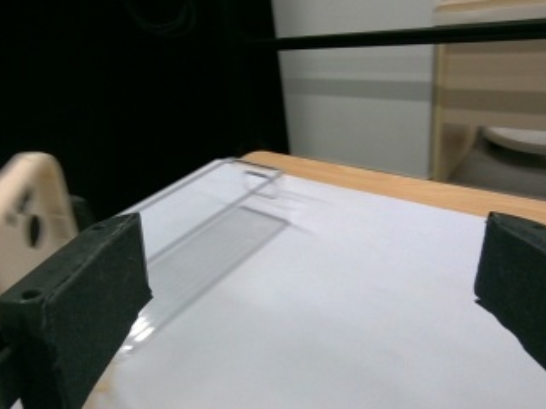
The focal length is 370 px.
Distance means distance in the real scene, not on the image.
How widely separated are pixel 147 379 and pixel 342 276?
19.8cm

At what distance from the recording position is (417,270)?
36.1cm

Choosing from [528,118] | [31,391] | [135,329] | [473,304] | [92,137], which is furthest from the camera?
[528,118]

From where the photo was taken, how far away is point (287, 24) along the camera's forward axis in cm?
163.6

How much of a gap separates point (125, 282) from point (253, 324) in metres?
0.272

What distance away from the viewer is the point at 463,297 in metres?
0.323

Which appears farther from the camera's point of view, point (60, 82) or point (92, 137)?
point (92, 137)

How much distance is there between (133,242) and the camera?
8.6cm

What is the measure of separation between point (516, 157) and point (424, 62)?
81.4cm

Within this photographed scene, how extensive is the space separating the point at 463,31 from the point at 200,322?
1011 mm

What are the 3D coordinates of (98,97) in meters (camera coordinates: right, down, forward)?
(-0.533, -0.326, 1.136)

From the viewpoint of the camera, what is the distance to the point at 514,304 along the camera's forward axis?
84 millimetres

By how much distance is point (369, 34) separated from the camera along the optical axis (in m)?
1.124

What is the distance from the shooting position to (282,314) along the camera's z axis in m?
0.343

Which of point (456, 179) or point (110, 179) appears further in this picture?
point (456, 179)

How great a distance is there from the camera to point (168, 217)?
21.12 inches

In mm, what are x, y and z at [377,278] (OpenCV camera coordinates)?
(103, 73, 361)
